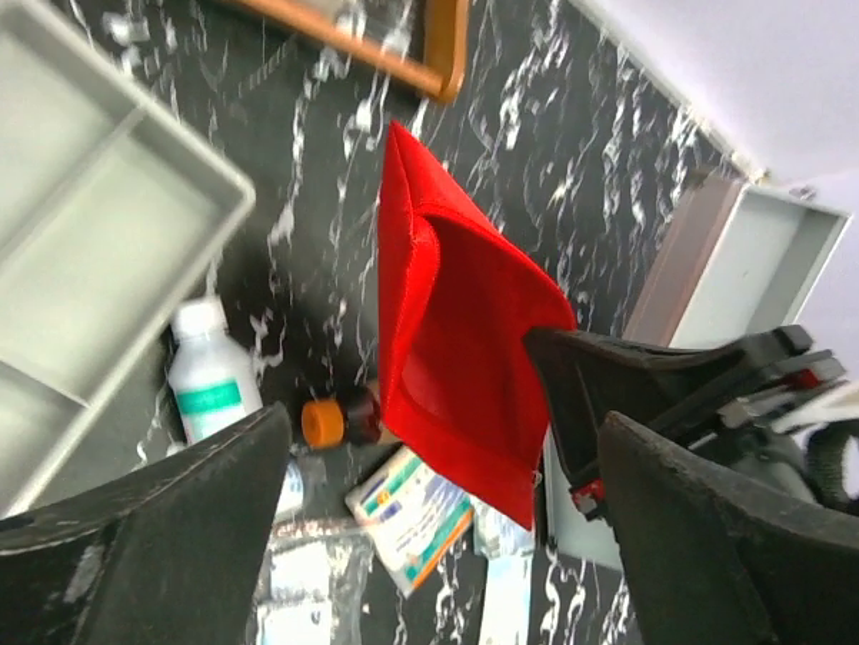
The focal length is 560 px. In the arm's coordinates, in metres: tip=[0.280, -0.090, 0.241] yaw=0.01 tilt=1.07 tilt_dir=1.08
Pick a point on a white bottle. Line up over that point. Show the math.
White bottle: at (210, 375)
Spot straight below the gripper: (200, 383)
Error right in the image ≈ 0.005 m
Error up in the image ≈ 0.004 m
Image right, in the arm's axes = (cos(yaw), sin(yaw)) = (cos(0.01), sin(0.01)) = (1.000, 0.010)
Image up, in the arm's axes = (-sin(yaw), cos(yaw)) = (-0.010, 1.000)
Move = error right × image right + error up × image up = 0.005 × (1.000, 0.010) + 0.004 × (-0.010, 1.000) = (0.005, 0.004) m
Goal = tip + move = (0.280, -0.090) + (0.005, 0.004) = (0.285, -0.086) m
Length of the move = √(0.005² + 0.004²) = 0.006 m
Lined up before moving (within 0.02 m)? 0.006 < 0.02, so yes
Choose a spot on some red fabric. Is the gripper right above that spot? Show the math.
Red fabric: at (462, 293)
Spot straight below the gripper: (200, 383)
Error right in the image ≈ 0.089 m
Error up in the image ≈ 0.046 m
Image right, in the arm's axes = (cos(yaw), sin(yaw)) = (cos(0.01), sin(0.01)) = (1.000, 0.010)
Image up, in the arm's axes = (-sin(yaw), cos(yaw)) = (-0.010, 1.000)
Move = error right × image right + error up × image up = 0.089 × (1.000, 0.010) + 0.046 × (-0.010, 1.000) = (0.089, 0.047) m
Goal = tip + move = (0.280, -0.090) + (0.089, 0.047) = (0.369, -0.043) m
Length of the move = √(0.089² + 0.047²) = 0.101 m
Lined up (within 0.02 m)? 0.101 ≥ 0.02, so no
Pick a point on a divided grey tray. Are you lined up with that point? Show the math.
Divided grey tray: at (119, 200)
Spot straight below the gripper: (200, 383)
Error right in the image ≈ -0.032 m
Error up in the image ≈ 0.100 m
Image right, in the arm's axes = (cos(yaw), sin(yaw)) = (cos(0.01), sin(0.01)) = (1.000, 0.010)
Image up, in the arm's axes = (-sin(yaw), cos(yaw)) = (-0.010, 1.000)
Move = error right × image right + error up × image up = -0.032 × (1.000, 0.010) + 0.100 × (-0.010, 1.000) = (-0.033, 0.100) m
Goal = tip + move = (0.280, -0.090) + (-0.033, 0.100) = (0.247, 0.010) m
Length of the move = √((-0.033)² + 0.100²) = 0.105 m
Lined up (within 0.02 m)? 0.105 ≥ 0.02, so no
